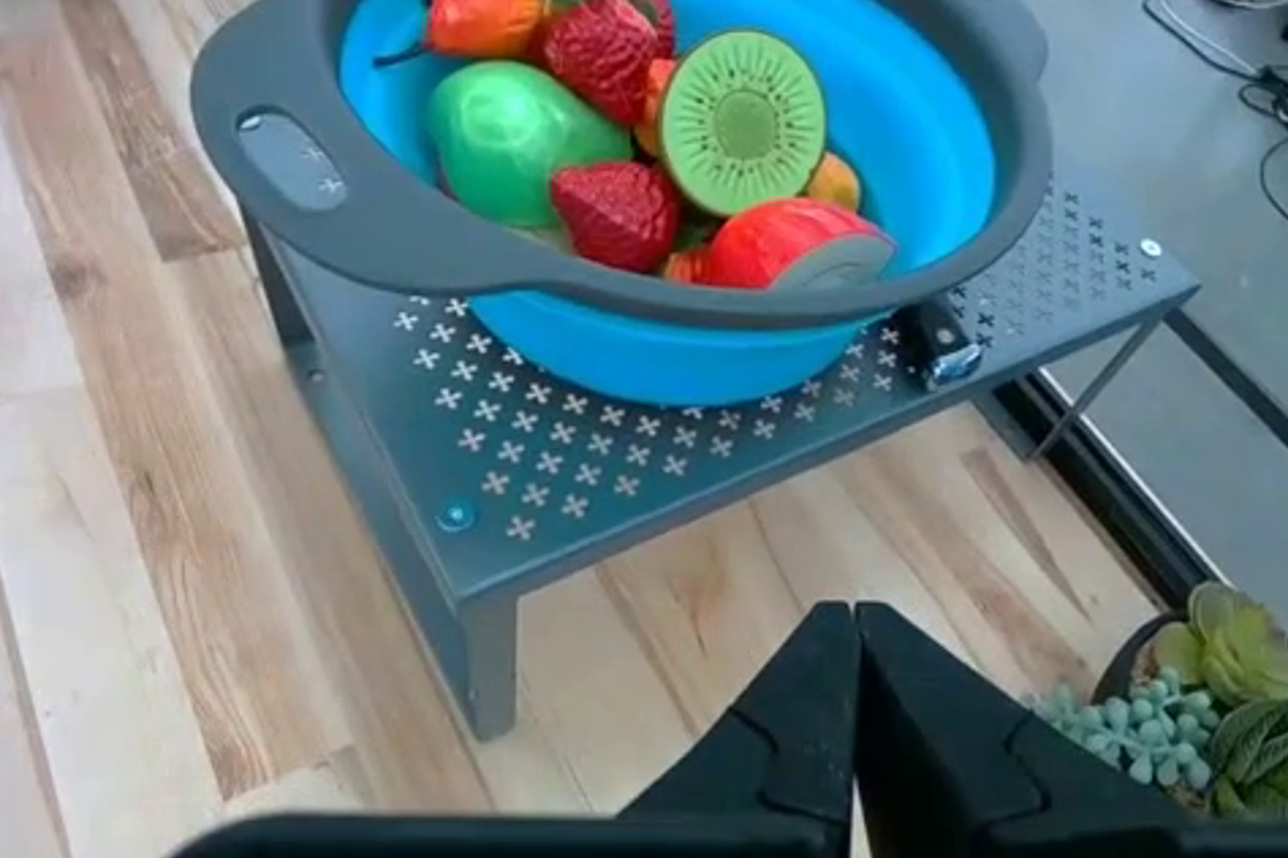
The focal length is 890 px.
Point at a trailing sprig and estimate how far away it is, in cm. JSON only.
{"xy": [1145, 729], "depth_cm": 31.9}
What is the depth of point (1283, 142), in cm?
259.0
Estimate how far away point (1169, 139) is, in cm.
245.9
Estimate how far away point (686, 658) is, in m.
0.375
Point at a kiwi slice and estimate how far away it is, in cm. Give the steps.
Pixel: (743, 104)
Edge pixels: (664, 142), (823, 94)
Size in the image = √((823 - 664)² + (142 - 94)²) = 166 px
Physical size ≈ 4.8 cm
Distance = focal length × physical size / size in the image = 890 × 4.8 / 166 = 25.7 cm
